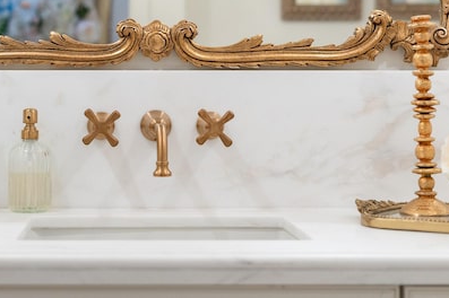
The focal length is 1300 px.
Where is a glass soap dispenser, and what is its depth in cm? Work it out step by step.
Pixel: (29, 169)
Opposite edges: (28, 211), (29, 108)
Span in pixels = sqrt((29 - 28)**2 + (211 - 108)**2) = 103 px
Real span ~ 18.3 cm
Distance = focal length * real span / span in pixels = 1300 * 18.3 / 103 = 231.0 cm
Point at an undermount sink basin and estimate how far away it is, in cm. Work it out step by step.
Pixel: (160, 228)
Opposite edges: (26, 228), (304, 235)
Span in pixels = sqrt((304 - 26)**2 + (235 - 228)**2) = 278 px
Real span ~ 48.7 cm
Distance = focal length * real span / span in pixels = 1300 * 48.7 / 278 = 227.7 cm
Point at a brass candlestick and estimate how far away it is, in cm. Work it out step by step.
Pixel: (425, 128)
Opposite edges: (421, 15), (428, 216)
Span in pixels = sqrt((428 - 421)**2 + (216 - 15)**2) = 201 px
Real span ~ 33.8 cm
Distance = focal length * real span / span in pixels = 1300 * 33.8 / 201 = 218.6 cm
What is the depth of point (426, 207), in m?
2.160
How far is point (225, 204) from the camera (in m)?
2.380
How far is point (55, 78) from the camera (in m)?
2.388
